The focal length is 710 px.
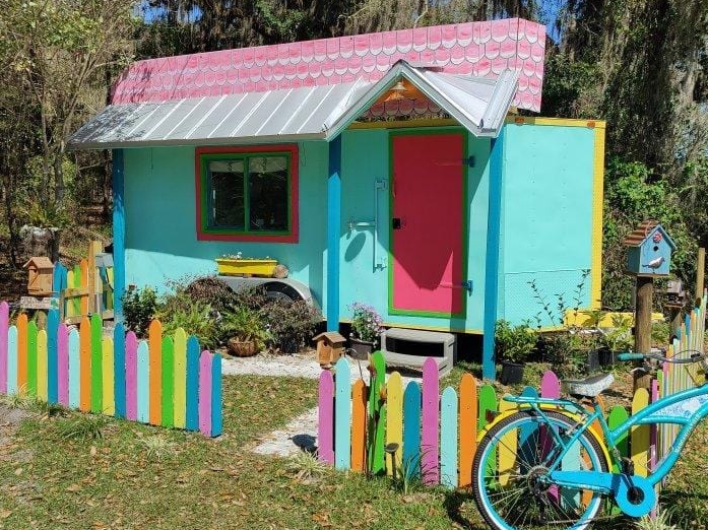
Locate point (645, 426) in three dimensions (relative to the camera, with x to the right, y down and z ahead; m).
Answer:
(1.68, 0.93, 4.15)

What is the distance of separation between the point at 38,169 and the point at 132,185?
6515mm

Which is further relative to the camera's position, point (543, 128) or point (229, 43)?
point (229, 43)

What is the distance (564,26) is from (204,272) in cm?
1000

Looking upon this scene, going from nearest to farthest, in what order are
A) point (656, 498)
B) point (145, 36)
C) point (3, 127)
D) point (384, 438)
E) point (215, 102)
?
point (656, 498)
point (384, 438)
point (215, 102)
point (3, 127)
point (145, 36)

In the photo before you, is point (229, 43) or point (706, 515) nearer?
point (706, 515)

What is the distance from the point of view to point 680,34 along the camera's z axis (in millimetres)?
11168

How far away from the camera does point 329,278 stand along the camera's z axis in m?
8.44

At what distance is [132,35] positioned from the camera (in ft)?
53.3

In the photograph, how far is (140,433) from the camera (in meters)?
5.63

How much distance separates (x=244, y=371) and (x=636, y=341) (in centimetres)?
403

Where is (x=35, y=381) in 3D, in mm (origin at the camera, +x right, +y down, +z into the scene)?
(-2872, 1045, 6385)

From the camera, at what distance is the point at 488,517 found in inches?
158

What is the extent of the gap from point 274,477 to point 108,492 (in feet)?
3.61

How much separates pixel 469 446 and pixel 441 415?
0.84 feet

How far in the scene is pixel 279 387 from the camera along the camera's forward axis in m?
7.22

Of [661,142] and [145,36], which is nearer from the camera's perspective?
[661,142]

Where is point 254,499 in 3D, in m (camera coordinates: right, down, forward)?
(-0.65, 1.51, 4.63)

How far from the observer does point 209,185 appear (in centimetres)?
1002

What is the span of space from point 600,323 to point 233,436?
4.26 metres

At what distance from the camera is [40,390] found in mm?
6337

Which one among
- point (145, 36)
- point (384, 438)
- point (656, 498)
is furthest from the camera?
point (145, 36)

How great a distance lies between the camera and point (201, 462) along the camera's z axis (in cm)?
518
